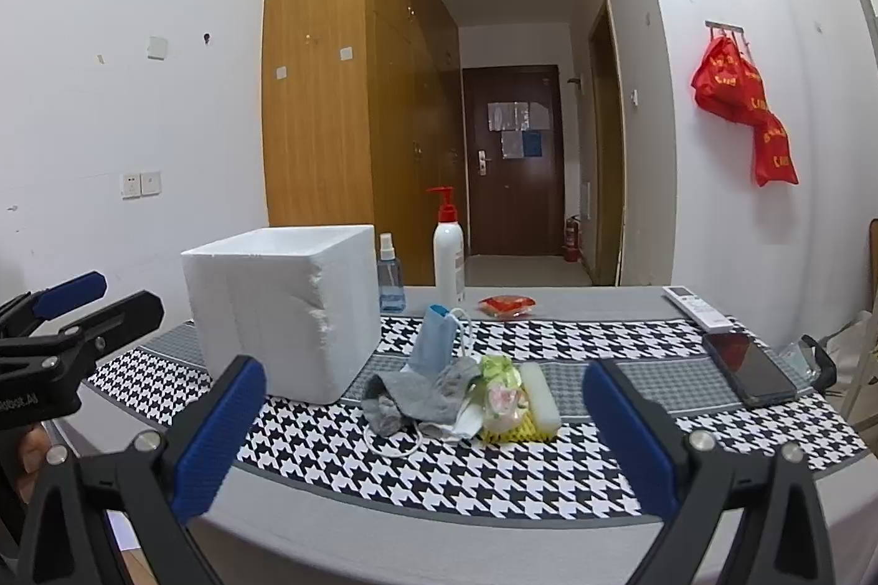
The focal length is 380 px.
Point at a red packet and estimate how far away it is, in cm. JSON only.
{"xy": [507, 304], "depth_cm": 56.7}
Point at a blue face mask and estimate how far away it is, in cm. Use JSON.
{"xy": [434, 340], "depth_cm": 39.4}
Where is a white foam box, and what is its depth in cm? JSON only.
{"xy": [283, 308], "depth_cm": 34.3}
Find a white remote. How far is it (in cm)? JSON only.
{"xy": [697, 305], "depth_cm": 48.1}
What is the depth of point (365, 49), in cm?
152.8
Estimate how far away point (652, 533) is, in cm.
16.5
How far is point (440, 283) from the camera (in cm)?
56.4
